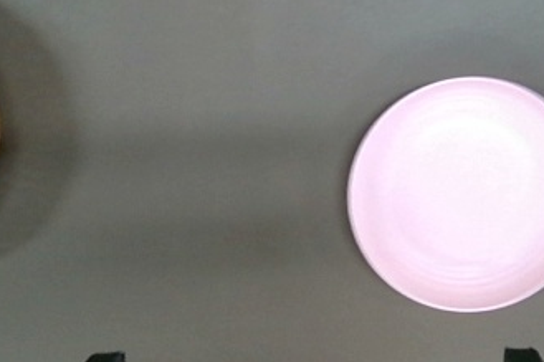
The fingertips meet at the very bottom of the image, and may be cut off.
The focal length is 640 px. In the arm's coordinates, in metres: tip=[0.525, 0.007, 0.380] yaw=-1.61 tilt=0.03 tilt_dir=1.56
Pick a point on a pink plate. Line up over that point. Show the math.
Pink plate: at (470, 190)
Where the gripper would land: (355, 146)
Gap right in the image ≈ 0.096 m
Gap up in the image ≈ -0.037 m
Image right, in the arm's axes = (cos(yaw), sin(yaw)) = (cos(-1.61), sin(-1.61)) = (-0.039, -0.999)
Image up, in the arm's axes = (-sin(yaw), cos(yaw)) = (0.999, -0.039)
Move = gap right × image right + gap up × image up = 0.096 × (-0.039, -0.999) + (-0.037) × (0.999, -0.039) = (-0.041, -0.094) m
New position = tip + move = (0.525, 0.007) + (-0.041, -0.094) = (0.484, -0.087) m
Distance to move = √((-0.041)² + (-0.094)²) = 0.103 m
Lined up already (within 0.02 m)? 0.103 ≥ 0.02, so no
